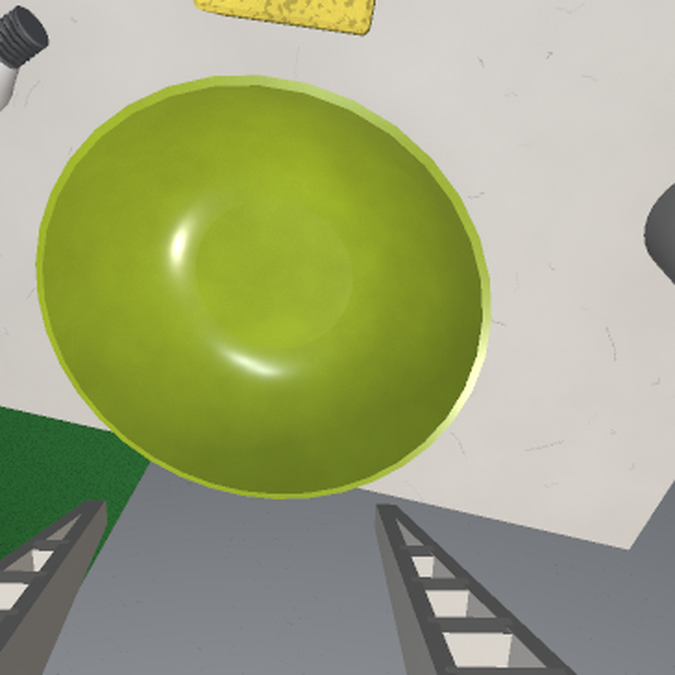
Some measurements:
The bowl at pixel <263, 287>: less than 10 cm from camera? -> no
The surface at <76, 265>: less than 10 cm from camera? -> no
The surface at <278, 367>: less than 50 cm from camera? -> yes
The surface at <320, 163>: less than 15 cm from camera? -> no
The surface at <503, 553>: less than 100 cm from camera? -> yes
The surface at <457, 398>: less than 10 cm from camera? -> no
